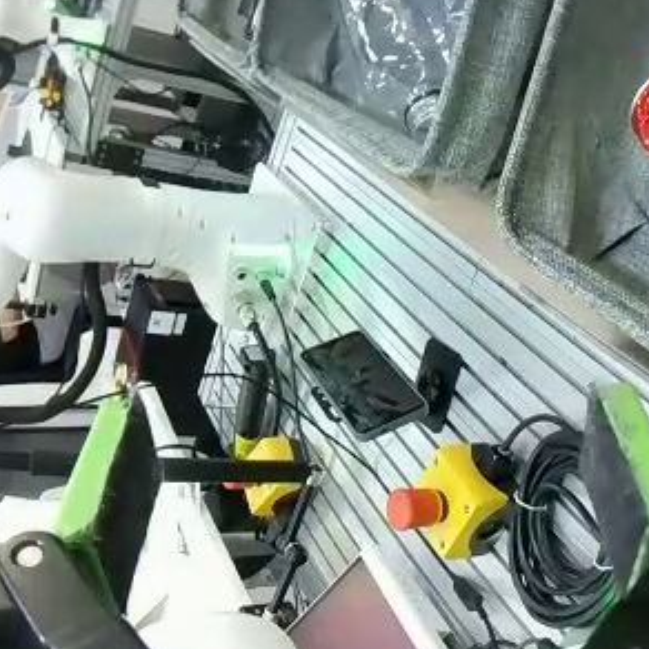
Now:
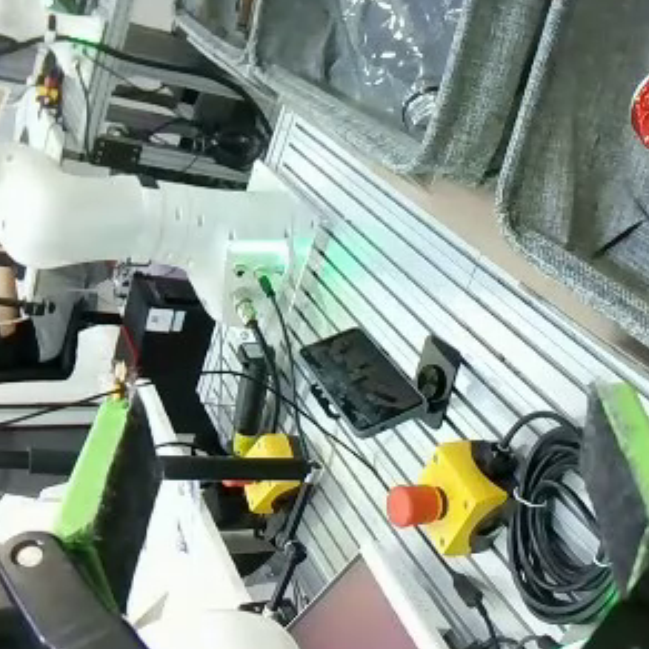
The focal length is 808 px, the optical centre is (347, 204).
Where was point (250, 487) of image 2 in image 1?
[251, 490]
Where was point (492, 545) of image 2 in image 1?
[492, 548]
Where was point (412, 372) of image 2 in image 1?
[413, 375]
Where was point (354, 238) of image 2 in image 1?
[355, 241]
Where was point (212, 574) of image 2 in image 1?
[213, 576]
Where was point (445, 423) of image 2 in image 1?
[446, 426]
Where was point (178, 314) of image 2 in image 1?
[180, 317]
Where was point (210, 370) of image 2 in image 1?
[211, 372]
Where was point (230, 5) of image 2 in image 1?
[232, 8]
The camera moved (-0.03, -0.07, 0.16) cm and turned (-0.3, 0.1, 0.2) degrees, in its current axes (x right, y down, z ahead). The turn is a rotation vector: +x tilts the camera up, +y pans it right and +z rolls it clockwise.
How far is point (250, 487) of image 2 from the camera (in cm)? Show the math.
Same point in image 1: (251, 490)
Lens distortion: too large to triangulate
Estimated depth ≈ 94.2 cm
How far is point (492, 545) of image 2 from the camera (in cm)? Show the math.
Same point in image 1: (492, 548)
Lens distortion: too large to triangulate
Estimated depth ≈ 67.0 cm
